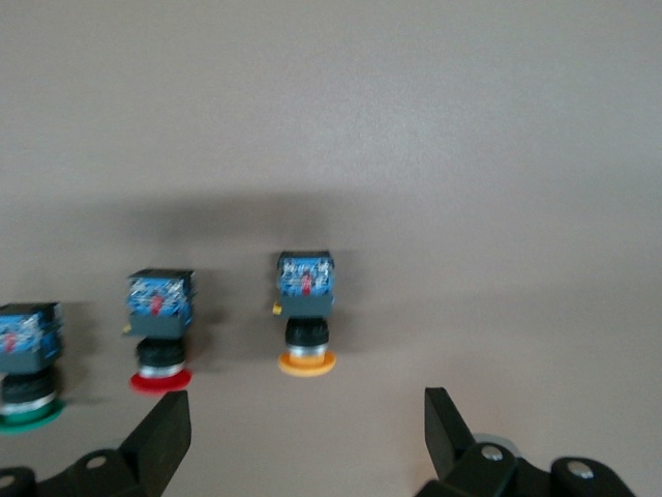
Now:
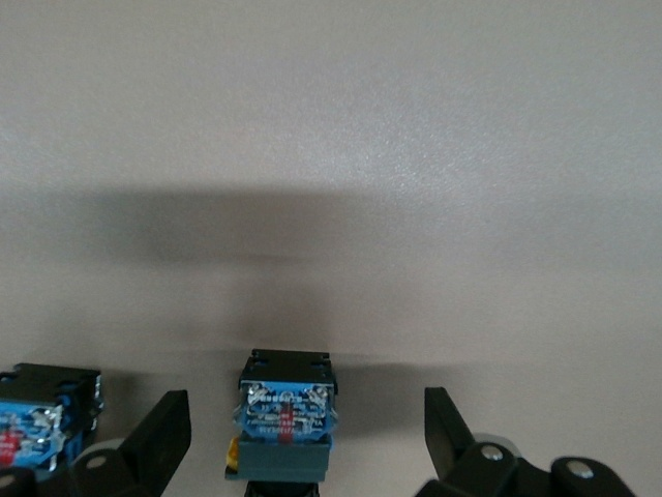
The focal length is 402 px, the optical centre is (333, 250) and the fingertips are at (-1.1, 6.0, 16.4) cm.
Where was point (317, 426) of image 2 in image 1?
[323, 284]
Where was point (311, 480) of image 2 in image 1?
[323, 314]
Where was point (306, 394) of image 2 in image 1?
[316, 266]
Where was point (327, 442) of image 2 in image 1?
[330, 294]
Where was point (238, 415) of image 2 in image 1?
[278, 281]
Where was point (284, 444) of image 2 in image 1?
[306, 296]
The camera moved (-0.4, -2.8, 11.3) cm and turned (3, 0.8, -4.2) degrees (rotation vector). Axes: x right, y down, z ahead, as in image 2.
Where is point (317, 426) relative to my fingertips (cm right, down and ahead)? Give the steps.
Same point in image 1: (323, 284)
Lens distortion: small
Without the rotation = (323, 284) rotated by (-3, -0.8, 4.2) degrees = (314, 304)
Parallax in y = 304 - 426 = -122 px
Pixels from centre = 304 - 250 = 54 px
Depth = (focal length * move down - pixels from centre * move ahead) / parallax = (402 * (-2.8) - 54 * 11.3) / (-122) = (-1125.6 - 610.2) / (-122) = -1735.8 / (-122) = 14.2 cm
Right of the camera = (x - centre x) * depth / focal length = (317 - 333) * 14.2 / 402 = -0.6 cm
Down from the camera = (y - centre y) * depth / focal length = (426 - 250) * 14.2 / 402 = 6.2 cm
From the fingertips = (right, down, depth) - fingertips = (-0.6, 6.2, 14.2) - (-1.1, 6.0, 16.4) = (0.5, 0.2, -2.2) cm
If I closed now, would that point be between the fingertips? yes
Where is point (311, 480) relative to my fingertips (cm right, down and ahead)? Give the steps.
Same point in image 1: (323, 314)
Lens distortion: small
Without the rotation = (323, 314) rotated by (-3, -0.8, 4.2) degrees = (312, 335)
Parallax in y = 335 - 480 = -145 px
Pixels from centre = 335 - 250 = 85 px
Depth = (focal length * move down - pixels from centre * move ahead) / parallax = (402 * (-2.8) - 85 * 11.3) / (-145) = (-1125.6 - 960.5) / (-145) = -2086.1 / (-145) = 14.4 cm
Right of the camera: about -0.8 cm
Down from the camera: about 8.4 cm
From the fingertips = (right, down, depth) - fingertips = (-0.8, 8.4, 14.4) - (-1.1, 6.0, 16.4) = (0.3, 2.4, -2.0) cm
If I closed now, would that point be between the fingertips? no
